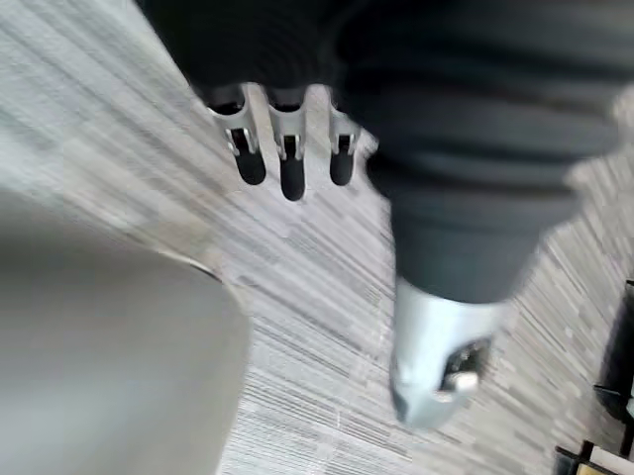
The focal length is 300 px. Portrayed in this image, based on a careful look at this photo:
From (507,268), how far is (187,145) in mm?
524

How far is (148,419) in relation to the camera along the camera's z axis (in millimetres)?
143

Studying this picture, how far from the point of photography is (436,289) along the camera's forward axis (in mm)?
81

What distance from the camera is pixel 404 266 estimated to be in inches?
3.40

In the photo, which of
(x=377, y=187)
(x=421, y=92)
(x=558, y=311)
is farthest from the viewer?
(x=558, y=311)

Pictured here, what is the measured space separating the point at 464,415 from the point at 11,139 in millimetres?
1150

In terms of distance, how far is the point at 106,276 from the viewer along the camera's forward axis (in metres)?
0.15

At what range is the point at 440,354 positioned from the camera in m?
0.09

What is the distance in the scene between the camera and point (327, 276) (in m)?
0.65

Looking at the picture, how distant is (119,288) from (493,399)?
3.741 ft

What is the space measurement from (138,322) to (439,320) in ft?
0.47

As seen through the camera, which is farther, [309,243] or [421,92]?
[309,243]

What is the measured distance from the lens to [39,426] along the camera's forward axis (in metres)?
0.10

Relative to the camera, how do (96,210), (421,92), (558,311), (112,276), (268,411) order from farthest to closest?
(558,311)
(268,411)
(96,210)
(112,276)
(421,92)

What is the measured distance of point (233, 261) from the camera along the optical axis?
21.10 inches

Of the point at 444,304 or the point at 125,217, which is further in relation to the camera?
the point at 125,217

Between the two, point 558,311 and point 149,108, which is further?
point 558,311

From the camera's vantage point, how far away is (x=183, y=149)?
49.0 centimetres

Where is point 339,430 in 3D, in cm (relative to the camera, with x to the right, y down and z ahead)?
(2.7, 41.4, 67.3)

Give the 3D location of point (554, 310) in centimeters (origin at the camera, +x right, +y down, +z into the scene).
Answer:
(87.8, 25.4, 118.0)

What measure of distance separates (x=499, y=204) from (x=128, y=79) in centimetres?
55.9

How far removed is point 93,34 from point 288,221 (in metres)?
0.40

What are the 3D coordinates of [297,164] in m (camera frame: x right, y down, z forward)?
(-0.018, -0.049, 0.186)
